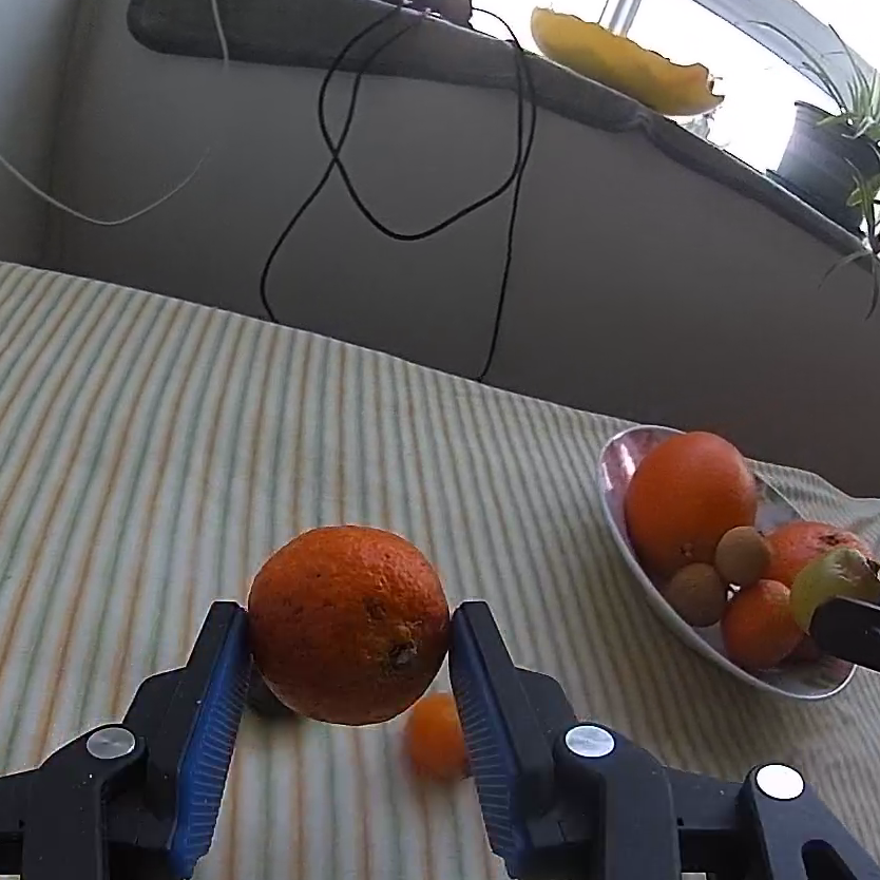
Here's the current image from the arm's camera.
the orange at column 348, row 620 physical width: 36 millimeters
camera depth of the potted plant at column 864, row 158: 442 millimeters
